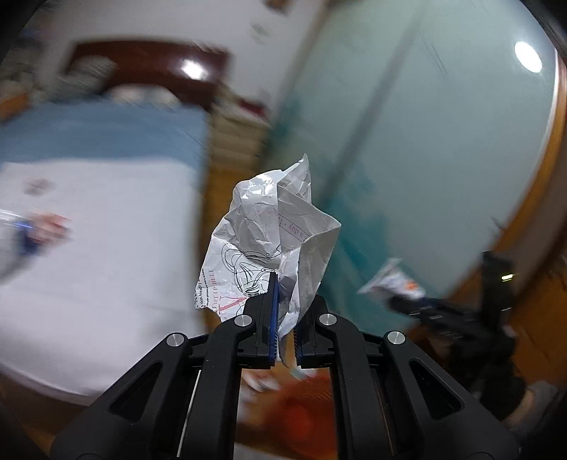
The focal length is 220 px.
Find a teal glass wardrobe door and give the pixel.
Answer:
(408, 142)

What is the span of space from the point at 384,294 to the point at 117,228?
1.629 ft

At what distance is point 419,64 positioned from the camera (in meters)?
0.582

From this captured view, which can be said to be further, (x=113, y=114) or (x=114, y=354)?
(x=113, y=114)

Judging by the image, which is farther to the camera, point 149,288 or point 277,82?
point 277,82

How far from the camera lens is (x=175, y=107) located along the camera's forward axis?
1376 millimetres

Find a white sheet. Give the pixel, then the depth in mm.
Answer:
(118, 247), 321 mm

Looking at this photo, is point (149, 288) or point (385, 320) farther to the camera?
point (385, 320)

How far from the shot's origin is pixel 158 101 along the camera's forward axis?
1342 mm

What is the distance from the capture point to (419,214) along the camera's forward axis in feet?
2.076

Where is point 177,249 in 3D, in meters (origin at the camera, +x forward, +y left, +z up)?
(0.389, 0.206, -0.042)

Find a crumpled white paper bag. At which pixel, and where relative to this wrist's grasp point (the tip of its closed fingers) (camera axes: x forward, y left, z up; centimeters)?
[273,234], offset (2.4, 0.6, 3.1)

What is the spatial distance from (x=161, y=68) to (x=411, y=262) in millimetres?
2390

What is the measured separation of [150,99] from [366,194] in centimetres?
177.2

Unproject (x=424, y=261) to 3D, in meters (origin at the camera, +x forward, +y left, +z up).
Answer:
(0.601, -0.462, -0.108)

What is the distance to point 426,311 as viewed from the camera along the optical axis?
0.195 meters

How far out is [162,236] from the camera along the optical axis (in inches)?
15.65

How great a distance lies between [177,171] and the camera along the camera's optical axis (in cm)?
64.4

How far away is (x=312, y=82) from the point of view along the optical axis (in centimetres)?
142.3

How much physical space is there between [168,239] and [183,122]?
3.656ft
